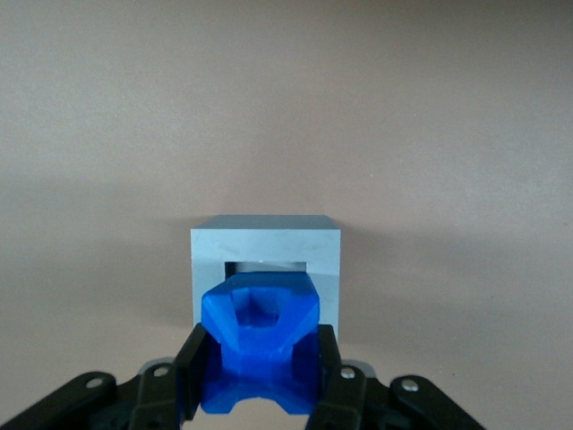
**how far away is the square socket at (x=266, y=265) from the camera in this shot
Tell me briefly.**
From where the picture was taken, the square socket at (x=266, y=265) is about 21.1 cm away.

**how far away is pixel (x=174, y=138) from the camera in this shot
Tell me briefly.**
From where the picture was taken, pixel (x=174, y=138) is about 27.4 cm away.

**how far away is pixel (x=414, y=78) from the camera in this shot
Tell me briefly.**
From where the picture was taken, pixel (x=414, y=78) is about 27.3 cm away.

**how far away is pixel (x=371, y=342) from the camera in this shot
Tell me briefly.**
From where the picture was taken, pixel (x=371, y=342) is about 29.7 cm away.

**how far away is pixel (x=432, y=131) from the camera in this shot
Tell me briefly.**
From where the picture was taken, pixel (x=432, y=131) is about 27.8 cm away.

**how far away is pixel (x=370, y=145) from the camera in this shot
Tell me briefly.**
From where the picture was taken, pixel (x=370, y=145) is about 27.8 cm away.

